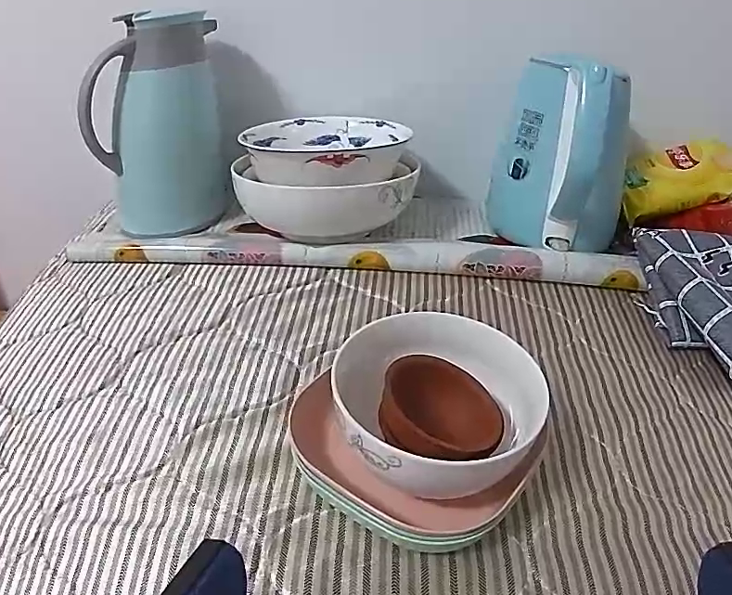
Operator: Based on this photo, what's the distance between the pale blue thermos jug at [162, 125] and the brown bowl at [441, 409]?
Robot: 417 millimetres.
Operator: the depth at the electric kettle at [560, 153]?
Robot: 509 millimetres.
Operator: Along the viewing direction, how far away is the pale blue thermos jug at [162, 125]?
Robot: 544 millimetres.
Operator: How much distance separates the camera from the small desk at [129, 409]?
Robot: 396 millimetres.
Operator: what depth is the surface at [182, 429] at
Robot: 380 millimetres.
